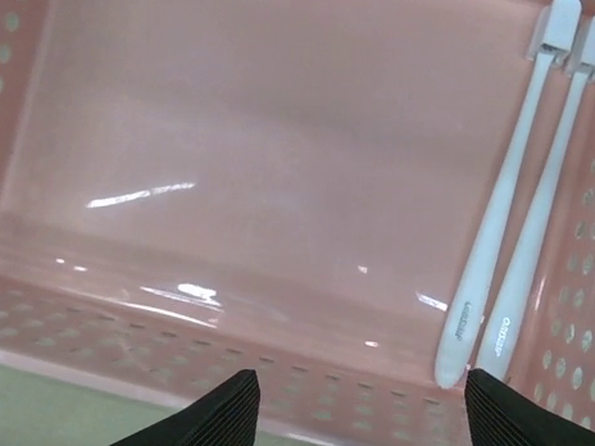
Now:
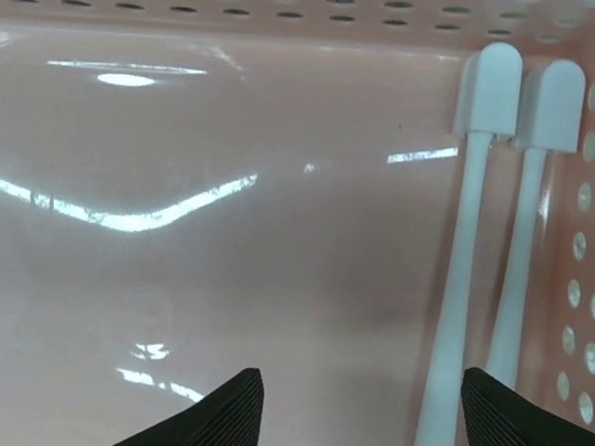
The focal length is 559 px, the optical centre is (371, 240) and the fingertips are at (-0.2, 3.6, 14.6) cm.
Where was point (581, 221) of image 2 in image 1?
out of view
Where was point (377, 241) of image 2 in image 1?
[462, 122]
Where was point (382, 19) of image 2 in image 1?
out of view
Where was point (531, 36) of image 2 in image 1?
out of view
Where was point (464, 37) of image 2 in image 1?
out of view
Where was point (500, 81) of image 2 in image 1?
[566, 16]
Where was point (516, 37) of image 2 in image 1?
out of view
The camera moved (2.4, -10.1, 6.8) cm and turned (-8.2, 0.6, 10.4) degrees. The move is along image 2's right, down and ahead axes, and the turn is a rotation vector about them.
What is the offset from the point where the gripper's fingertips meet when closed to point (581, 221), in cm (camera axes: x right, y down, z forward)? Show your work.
In image 1: out of view, so can't triangulate
Depth ~ 16.8 cm
Right of the camera = (x - centre x) * depth / focal length = (581 - 371) * 16.8 / 559 = 6.3 cm
Down from the camera = (y - centre y) * depth / focal length = (221 - 240) * 16.8 / 559 = -0.6 cm
From the fingertips = (right, down, depth) - fingertips = (6.3, -0.6, 16.8) - (-0.2, 3.6, 14.6) = (6.5, -4.2, 2.2) cm
Would the fingertips close on that exact spot? no
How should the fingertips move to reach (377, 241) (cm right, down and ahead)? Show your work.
In image 1: (462, 122)
Lens distortion: small
Corrected for the turn = (462, 122) rotated by (8.2, -0.6, -10.4) degrees = (429, 21)
Parallax in y = 21 - 241 = -220 px
Pixels from centre = 21 - 240 = -219 px
Depth = (focal length * move down - pixels from centre * move ahead) / parallax = (559 * (-10.1) - (-219) * 6.8) / (-220) = (-5645.9 - (-1489.2)) / (-220) = -4156.7 / (-220) = 18.9 cm
Right of the camera = (x - centre x) * depth / focal length = (377 - 371) * 18.9 / 559 = 0.2 cm
Down from the camera = (y - centre y) * depth / focal length = (241 - 240) * 18.9 / 559 = 0.0 cm
From the fingertips = (right, down, depth) - fingertips = (0.2, 0.0, 18.9) - (-0.2, 3.6, 14.6) = (0.4, -3.6, 4.3) cm
Would the fingertips close on that exact spot? no
